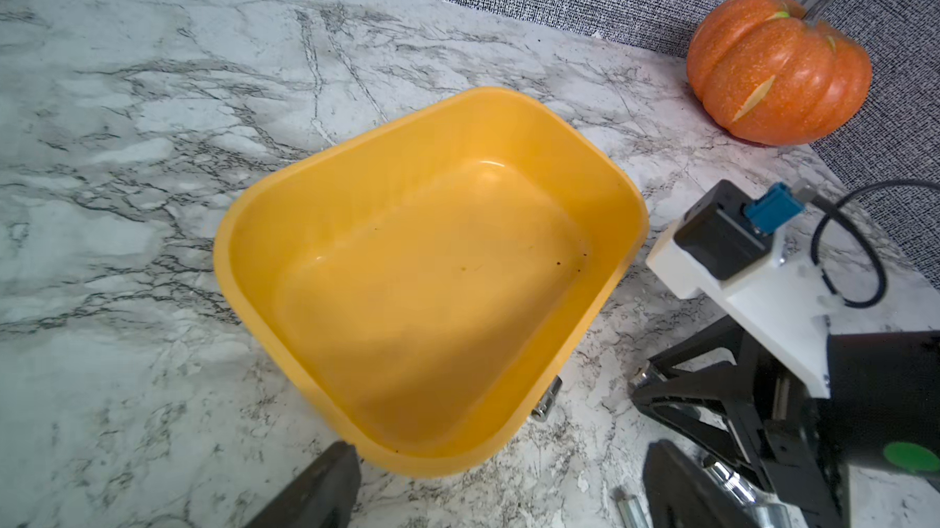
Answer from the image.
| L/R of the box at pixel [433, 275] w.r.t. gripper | left |
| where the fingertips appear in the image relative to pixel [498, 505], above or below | above |
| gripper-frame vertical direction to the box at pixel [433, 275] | down |
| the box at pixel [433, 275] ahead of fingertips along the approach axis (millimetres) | 139 |
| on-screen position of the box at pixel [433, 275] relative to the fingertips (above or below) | above |
